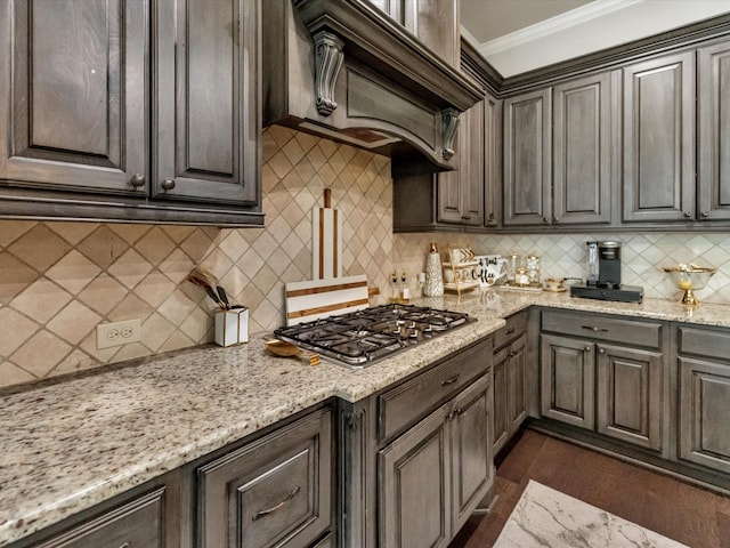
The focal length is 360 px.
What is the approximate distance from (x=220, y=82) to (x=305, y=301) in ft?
3.29

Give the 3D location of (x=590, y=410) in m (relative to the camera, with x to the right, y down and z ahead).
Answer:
(1.48, 0.89, 2.36)

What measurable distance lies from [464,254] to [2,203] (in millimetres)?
2686

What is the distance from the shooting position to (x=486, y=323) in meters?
1.79

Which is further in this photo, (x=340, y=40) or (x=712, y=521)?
(x=712, y=521)

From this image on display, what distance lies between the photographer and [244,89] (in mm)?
1143

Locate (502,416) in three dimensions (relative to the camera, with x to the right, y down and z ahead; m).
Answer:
(0.84, 0.87, 2.19)

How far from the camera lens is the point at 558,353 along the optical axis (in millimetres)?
2469

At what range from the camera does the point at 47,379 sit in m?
1.07

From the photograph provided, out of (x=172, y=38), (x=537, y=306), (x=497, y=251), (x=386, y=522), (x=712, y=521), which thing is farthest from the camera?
(x=497, y=251)

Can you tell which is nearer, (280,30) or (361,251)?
(280,30)

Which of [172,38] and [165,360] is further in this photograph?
[165,360]

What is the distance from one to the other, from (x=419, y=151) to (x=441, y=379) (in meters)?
1.19

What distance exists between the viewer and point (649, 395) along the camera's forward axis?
217cm

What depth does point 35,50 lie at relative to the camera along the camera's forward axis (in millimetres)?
775

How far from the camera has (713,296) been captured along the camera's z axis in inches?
95.4

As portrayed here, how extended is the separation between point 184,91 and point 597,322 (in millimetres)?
2515

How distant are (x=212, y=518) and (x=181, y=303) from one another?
799 millimetres

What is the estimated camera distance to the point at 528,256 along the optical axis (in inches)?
125

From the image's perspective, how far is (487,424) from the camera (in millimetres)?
1801

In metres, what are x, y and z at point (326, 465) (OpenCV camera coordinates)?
(-0.11, 0.57, 1.07)

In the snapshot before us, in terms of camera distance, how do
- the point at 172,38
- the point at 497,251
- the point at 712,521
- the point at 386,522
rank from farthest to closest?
the point at 497,251 > the point at 712,521 > the point at 386,522 > the point at 172,38

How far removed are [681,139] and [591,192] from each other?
0.55 meters
